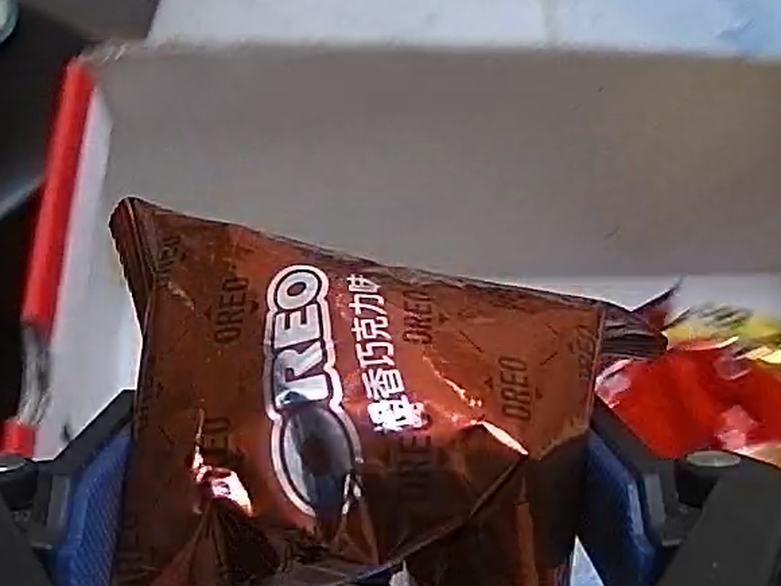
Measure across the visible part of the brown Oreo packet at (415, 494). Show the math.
Actual span ≈ 5.9 cm
Opposite edges: (134, 432), (574, 530)
Apparent span = √((574 − 134)² + (530 − 432)²) = 451 px
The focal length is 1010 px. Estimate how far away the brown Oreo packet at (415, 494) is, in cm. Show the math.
Depth = focal length × actual span / apparent span = 1010 × 5.9 / 451 = 13.2 cm
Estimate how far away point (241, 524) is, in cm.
12.0
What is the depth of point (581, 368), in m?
0.128
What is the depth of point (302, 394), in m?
0.125
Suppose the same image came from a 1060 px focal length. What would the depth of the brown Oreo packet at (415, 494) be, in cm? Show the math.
Depth = focal length × actual span / apparent span = 1060 × 5.9 / 451 = 13.9 cm
